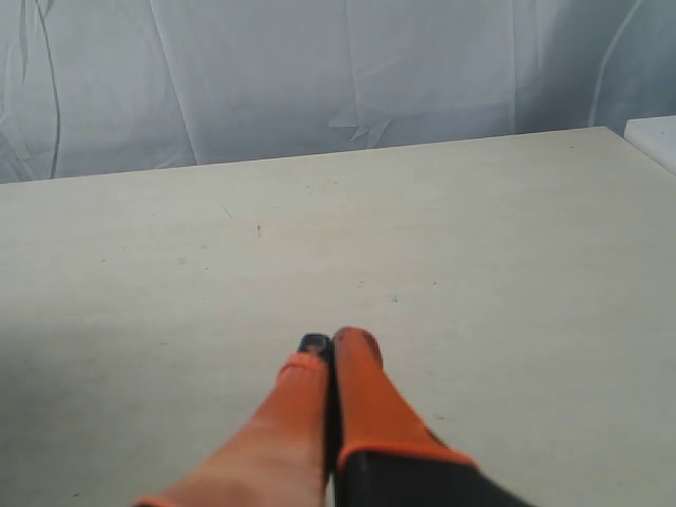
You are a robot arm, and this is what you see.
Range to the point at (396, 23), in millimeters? 680
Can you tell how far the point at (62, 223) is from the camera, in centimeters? 59.6
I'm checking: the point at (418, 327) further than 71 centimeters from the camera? No.
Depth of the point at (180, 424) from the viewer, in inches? 13.4
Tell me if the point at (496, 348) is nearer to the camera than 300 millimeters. No.
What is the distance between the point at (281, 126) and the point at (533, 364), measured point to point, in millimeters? 519
